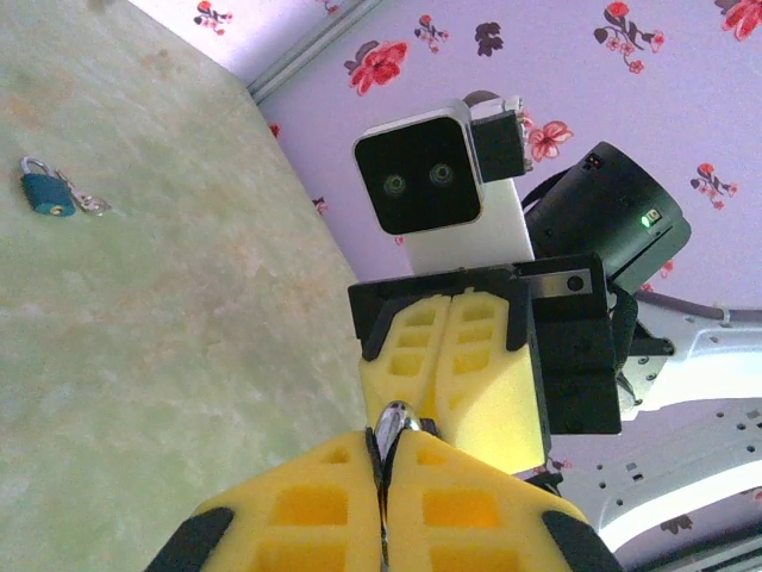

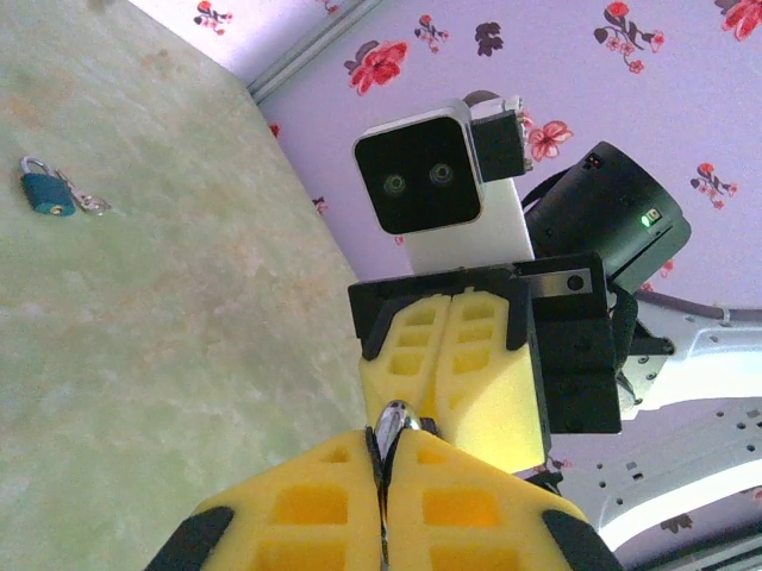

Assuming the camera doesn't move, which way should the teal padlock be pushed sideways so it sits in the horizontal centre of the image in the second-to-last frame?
Right
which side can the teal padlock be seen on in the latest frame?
Left
